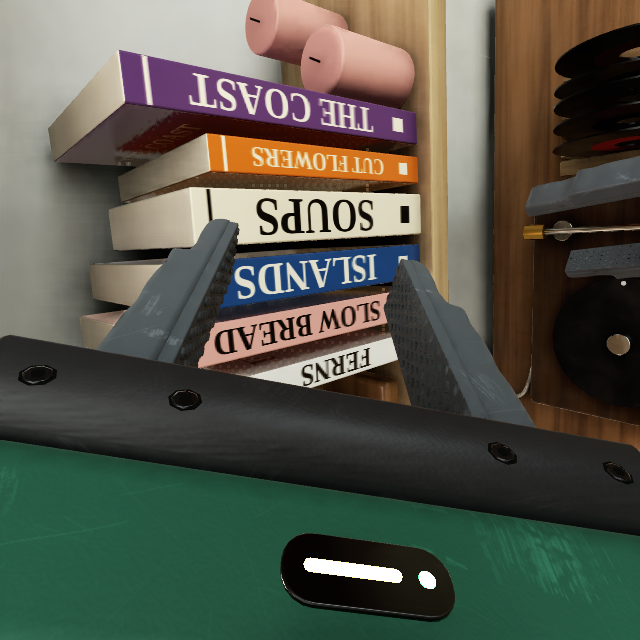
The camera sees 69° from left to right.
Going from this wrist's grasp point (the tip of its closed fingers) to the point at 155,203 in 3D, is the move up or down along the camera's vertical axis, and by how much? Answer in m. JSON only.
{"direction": "up", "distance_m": 0.055}

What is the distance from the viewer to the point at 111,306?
420mm

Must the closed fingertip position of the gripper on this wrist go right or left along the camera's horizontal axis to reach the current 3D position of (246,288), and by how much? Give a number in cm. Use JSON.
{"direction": "left", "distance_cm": 4.5}

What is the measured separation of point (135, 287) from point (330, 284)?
0.14 m

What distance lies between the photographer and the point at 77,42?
0.38 metres

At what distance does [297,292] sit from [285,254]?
0.091 ft

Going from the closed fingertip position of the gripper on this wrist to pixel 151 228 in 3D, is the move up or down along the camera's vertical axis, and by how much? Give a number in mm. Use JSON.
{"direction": "up", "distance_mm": 41}

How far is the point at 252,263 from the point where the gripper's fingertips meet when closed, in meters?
0.12

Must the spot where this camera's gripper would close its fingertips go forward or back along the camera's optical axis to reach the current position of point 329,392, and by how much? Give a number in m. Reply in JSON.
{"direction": "back", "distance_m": 0.107}

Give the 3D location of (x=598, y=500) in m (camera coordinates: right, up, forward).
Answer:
(0.042, -0.027, 0.070)

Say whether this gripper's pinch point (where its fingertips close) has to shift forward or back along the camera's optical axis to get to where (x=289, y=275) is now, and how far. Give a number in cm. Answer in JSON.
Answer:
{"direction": "forward", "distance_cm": 13.2}

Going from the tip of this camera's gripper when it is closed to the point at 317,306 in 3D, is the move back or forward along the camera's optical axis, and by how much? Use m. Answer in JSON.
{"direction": "forward", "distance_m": 0.152}

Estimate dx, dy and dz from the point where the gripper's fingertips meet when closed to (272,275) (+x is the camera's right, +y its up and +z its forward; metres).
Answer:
(-0.030, 0.009, 0.123)

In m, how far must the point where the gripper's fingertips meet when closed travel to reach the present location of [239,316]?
0.13

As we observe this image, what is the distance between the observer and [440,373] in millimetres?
122

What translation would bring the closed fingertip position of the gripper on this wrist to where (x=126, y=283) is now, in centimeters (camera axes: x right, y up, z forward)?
(-13.4, 0.5, 13.8)

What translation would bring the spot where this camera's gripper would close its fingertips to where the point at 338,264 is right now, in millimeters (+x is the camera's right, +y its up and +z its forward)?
(16, 21, 161)

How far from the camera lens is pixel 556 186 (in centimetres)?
35.4

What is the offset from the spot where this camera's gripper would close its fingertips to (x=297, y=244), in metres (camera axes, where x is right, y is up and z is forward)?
(-0.024, 0.068, 0.354)
